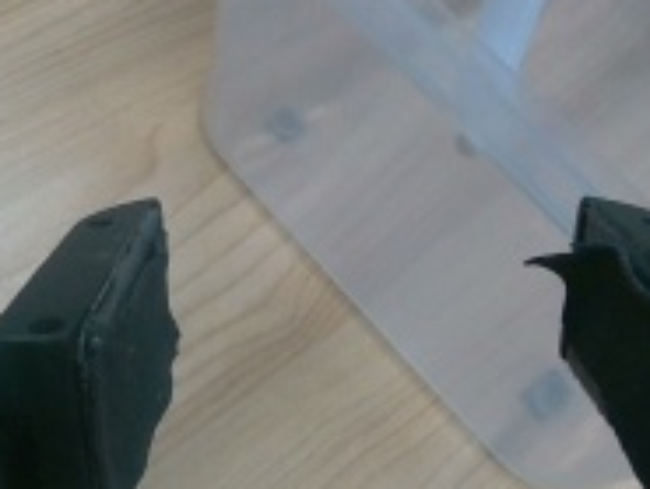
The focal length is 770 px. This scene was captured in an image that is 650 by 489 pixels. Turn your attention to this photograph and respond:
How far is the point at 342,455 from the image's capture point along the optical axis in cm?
20.7

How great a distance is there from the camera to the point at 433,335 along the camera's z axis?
0.693 feet

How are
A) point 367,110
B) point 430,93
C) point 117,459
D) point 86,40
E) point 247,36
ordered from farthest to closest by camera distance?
point 86,40 → point 247,36 → point 367,110 → point 430,93 → point 117,459

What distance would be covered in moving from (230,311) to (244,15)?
0.265 feet

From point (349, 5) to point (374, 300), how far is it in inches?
3.71

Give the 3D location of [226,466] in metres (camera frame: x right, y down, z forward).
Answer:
(-0.026, 0.058, 0.198)

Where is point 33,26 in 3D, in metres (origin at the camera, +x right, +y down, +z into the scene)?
(-0.095, -0.071, 0.249)

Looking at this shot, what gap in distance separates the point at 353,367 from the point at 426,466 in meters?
0.034

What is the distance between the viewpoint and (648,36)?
325mm

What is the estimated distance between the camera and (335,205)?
8.26 inches

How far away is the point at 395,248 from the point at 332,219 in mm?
25

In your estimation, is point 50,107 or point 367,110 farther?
point 50,107

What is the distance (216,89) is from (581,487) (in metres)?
0.153

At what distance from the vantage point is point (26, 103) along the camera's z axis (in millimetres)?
235

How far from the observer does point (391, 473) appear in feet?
0.683

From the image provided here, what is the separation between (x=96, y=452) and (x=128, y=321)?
0.050ft

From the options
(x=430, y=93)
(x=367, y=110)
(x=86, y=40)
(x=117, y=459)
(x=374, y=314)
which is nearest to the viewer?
(x=117, y=459)

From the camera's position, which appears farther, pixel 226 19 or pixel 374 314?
pixel 374 314

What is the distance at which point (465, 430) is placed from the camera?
0.219 m

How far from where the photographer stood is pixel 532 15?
0.474ft

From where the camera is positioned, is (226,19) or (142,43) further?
(142,43)

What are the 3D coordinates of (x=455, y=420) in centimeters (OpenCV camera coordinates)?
(3.8, 5.1, 22.0)

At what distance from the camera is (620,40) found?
0.319 metres
